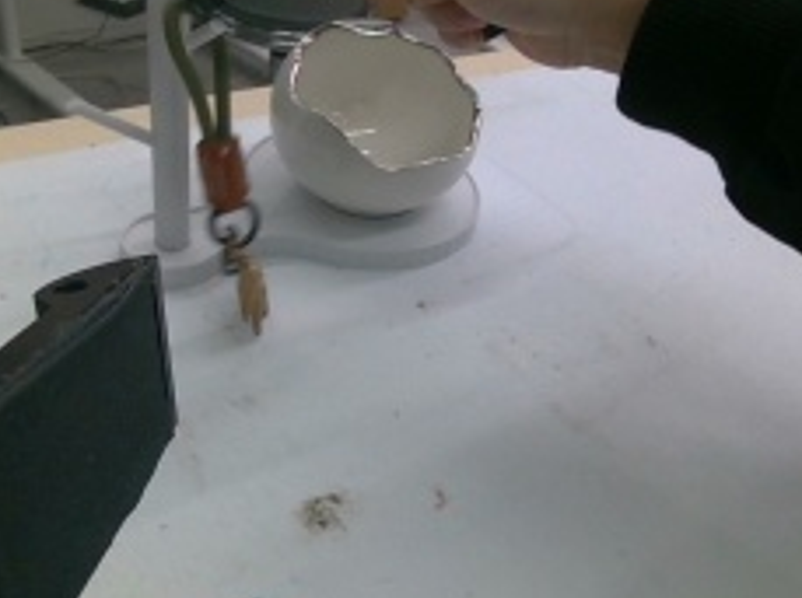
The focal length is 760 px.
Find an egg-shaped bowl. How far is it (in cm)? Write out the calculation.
Location: (376, 124)
Edge pixels: (271, 118), (478, 118)
Apparent span = 478 - 271 = 207 px
True span ≈ 13.4 cm
Distance from the camera = focal length * true span / apparent span = 760 * 13.4 / 207 = 49.2 cm
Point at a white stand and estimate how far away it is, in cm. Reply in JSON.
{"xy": [159, 57], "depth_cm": 37.5}
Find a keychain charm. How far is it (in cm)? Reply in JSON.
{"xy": [253, 292], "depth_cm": 40.9}
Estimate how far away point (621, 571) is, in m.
0.343
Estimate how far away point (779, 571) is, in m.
0.357
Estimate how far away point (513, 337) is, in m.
0.457
